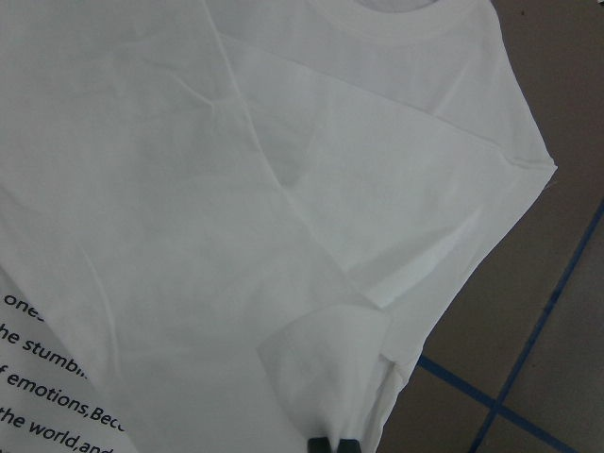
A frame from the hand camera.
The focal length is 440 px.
- the spot at (53,240)/the spot at (396,333) farther from lens: the spot at (396,333)
- which nearer the spot at (207,226) or the spot at (17,142): the spot at (17,142)
- the spot at (121,233) camera range: 28.8 cm
- the spot at (530,411) or the spot at (167,197) farther away: the spot at (530,411)
- Euclidean distance the spot at (396,333) to the spot at (530,411): 21.3 cm
